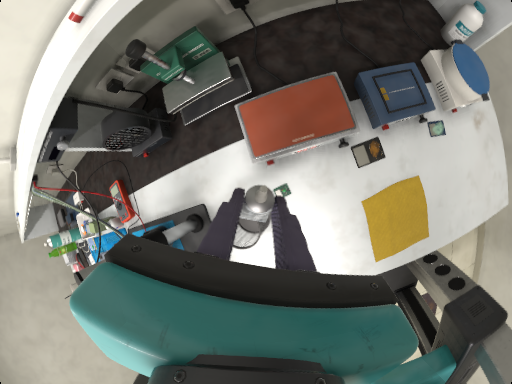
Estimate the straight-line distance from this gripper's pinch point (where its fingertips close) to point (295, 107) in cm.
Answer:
20.1

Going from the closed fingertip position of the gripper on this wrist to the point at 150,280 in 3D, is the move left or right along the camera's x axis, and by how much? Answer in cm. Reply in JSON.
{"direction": "left", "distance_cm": 3.9}

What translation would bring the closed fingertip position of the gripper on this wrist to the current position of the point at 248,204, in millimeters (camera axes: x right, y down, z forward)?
(-10, 1, -22)

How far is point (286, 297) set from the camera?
0.061 metres

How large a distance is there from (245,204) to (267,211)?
0.023m

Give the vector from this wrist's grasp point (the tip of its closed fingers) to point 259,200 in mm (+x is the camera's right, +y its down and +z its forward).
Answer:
(1, -3, -30)

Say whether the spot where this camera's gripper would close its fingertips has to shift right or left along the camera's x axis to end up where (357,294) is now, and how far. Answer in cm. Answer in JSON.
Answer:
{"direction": "right", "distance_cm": 4.0}

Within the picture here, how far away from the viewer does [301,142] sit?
319 mm

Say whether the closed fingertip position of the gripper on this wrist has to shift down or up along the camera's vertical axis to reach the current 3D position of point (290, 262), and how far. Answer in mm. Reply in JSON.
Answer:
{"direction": "down", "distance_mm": 28}

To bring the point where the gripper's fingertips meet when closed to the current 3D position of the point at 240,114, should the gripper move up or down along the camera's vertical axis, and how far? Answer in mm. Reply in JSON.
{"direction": "up", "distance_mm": 157}

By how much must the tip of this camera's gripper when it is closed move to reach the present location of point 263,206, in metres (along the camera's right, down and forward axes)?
(0.005, 0.003, -0.023)

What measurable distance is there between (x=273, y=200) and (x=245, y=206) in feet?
0.102

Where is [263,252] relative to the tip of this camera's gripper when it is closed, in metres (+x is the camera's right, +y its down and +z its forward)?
(0.015, 0.133, 0.234)

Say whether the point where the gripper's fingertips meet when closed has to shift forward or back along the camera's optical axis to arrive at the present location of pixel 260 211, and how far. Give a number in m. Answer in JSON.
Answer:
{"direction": "back", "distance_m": 0.023}

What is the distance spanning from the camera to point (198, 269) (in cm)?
6.7

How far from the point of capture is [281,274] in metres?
0.073

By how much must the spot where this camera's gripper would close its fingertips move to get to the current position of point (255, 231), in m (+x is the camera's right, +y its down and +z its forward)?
(-0.004, 0.080, 0.229)

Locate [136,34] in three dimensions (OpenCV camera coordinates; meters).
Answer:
(-0.255, -0.337, 0.255)

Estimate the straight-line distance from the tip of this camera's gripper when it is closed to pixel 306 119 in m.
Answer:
0.190

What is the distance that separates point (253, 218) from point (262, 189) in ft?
0.399
